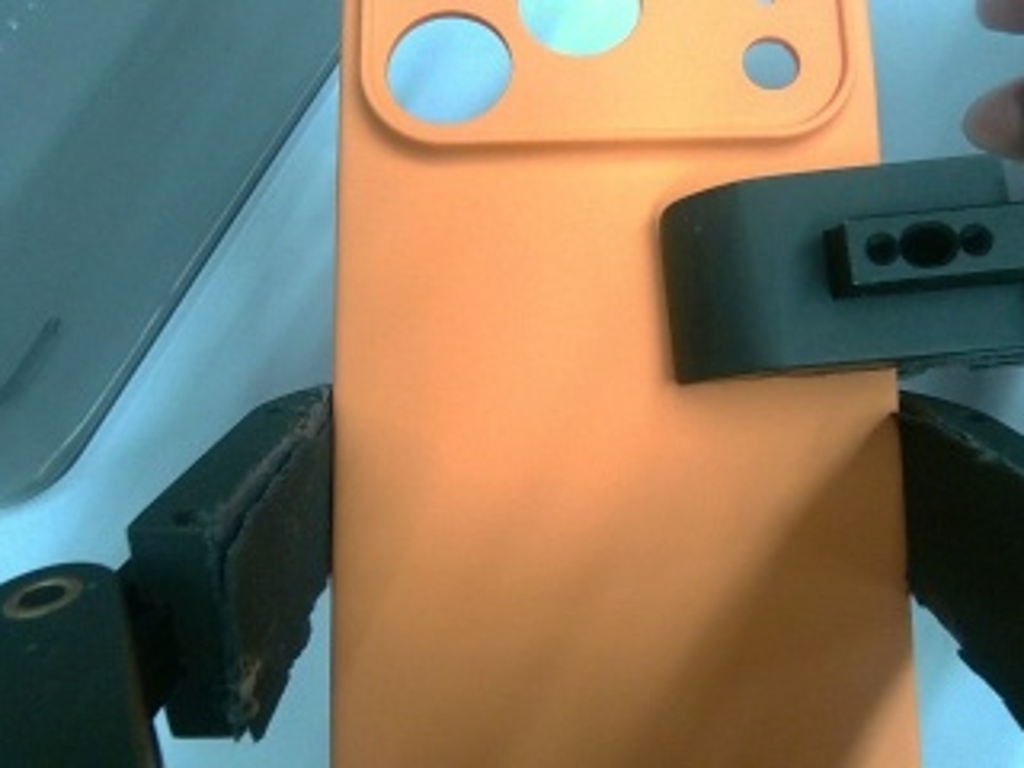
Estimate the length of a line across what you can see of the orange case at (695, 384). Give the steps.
Physical span: about 6.7 cm
Endpoints: (337, 384), (894, 384)
Apparent span = 894 - 337 = 557 px
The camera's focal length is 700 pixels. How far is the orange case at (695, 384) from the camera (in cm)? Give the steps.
Distance from the camera = focal length * physical span / apparent span = 700 * 6.7 / 557 = 8.4 cm
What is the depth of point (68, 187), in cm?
15.1
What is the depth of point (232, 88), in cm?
15.9
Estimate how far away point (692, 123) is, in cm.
8.4
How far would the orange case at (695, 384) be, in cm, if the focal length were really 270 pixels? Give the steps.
Distance from the camera = focal length * physical span / apparent span = 270 * 6.7 / 557 = 3.2 cm
